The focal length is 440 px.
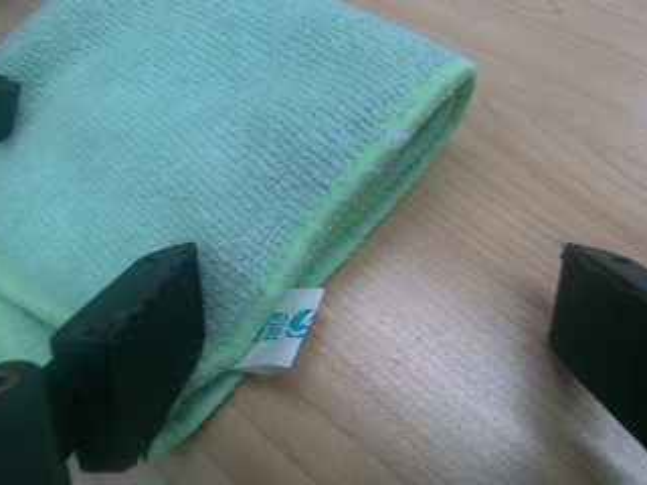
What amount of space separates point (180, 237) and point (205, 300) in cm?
1.5

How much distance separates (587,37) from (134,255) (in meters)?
0.153

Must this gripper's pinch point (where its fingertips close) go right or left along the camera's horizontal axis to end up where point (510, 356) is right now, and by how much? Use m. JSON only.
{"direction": "right", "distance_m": 0.029}

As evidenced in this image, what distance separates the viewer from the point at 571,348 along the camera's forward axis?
0.278 feet

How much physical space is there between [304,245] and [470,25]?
0.112 meters

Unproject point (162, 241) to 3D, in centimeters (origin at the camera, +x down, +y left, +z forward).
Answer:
(0.0, 3.4, 9.5)

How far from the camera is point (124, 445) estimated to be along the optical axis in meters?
0.064

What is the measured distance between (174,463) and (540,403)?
3.11 inches

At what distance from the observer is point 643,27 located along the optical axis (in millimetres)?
140

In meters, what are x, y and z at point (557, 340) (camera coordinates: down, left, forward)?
(0.022, -0.052, 0.095)

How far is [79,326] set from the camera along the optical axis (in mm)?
63

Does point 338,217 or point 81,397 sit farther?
point 338,217

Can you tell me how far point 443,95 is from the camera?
0.290 feet

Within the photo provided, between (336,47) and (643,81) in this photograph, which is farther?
(643,81)

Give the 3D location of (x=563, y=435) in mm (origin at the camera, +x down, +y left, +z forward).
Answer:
(40, -50, 89)

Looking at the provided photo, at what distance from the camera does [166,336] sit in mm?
75

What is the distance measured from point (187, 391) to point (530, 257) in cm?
8.5

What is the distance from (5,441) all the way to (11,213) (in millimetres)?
75

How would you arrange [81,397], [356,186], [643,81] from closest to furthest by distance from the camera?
[81,397] → [356,186] → [643,81]

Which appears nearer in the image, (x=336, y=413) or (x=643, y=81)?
(x=336, y=413)

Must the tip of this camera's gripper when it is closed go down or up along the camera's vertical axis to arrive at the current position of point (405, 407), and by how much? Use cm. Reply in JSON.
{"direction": "down", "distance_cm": 2.9}

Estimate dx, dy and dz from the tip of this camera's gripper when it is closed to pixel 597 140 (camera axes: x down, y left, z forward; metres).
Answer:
(-0.036, -0.065, 0.010)

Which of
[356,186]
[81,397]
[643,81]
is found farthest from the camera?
[643,81]

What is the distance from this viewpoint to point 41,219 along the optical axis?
0.105m

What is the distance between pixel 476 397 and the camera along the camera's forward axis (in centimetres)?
9.4

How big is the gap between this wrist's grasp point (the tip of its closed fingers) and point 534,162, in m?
0.055

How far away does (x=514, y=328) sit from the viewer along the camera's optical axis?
0.329 feet
